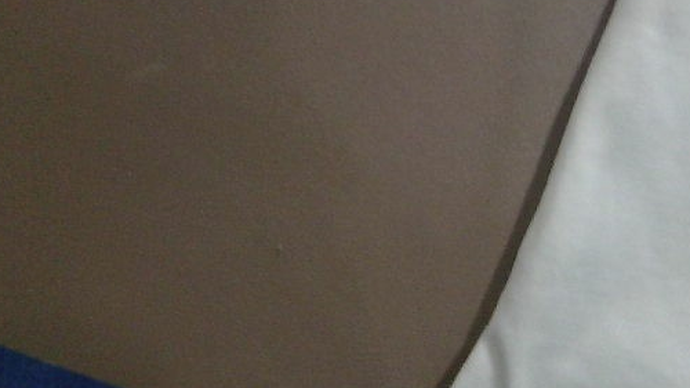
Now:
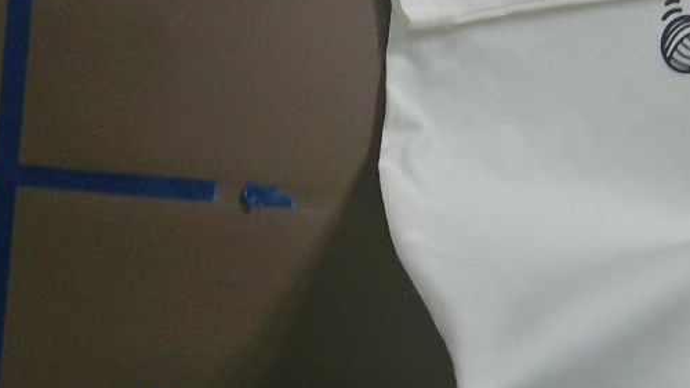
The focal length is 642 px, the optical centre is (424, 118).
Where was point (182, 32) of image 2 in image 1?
[157, 90]
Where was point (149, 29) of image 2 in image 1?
[98, 72]
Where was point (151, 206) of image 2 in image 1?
out of view
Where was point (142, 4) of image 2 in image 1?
[98, 23]
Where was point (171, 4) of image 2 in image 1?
[151, 34]
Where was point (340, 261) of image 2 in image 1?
out of view
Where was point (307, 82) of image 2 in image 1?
[366, 238]
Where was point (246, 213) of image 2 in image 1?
out of view
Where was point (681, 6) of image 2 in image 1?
out of view
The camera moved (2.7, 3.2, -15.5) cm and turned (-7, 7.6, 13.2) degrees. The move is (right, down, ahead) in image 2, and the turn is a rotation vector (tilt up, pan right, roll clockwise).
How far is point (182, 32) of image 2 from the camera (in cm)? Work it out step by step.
Match in image 1: (157, 90)
Lens distortion: small
With the camera's turn undone = (157, 90) rotated by (7, -7.6, -13.2) degrees = (40, 84)
Disparity in x = 40 - 182 = -142 px
Pixels from centre = 40 - 424 = -384 px
Depth = (focal length × move right - pixels from centre × move ahead) / disparity = (642 × 2.7 - (-384) × (-15.5)) / (-142) = (1733.4 - 5952) / (-142) = -4218.6 / (-142) = 29.7 cm
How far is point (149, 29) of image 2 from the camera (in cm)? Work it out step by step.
Match in image 1: (98, 72)
Lens distortion: small
With the camera's turn undone = (98, 72) rotated by (7, -7.6, -13.2) degrees = (-32, 79)
Disparity in x = -32 - 149 = -181 px
Pixels from centre = -32 - 424 = -456 px
Depth = (focal length × move right - pixels from centre × move ahead) / disparity = (642 × 2.7 - (-456) × (-15.5)) / (-181) = (1733.4 - 7068) / (-181) = -5334.6 / (-181) = 29.5 cm
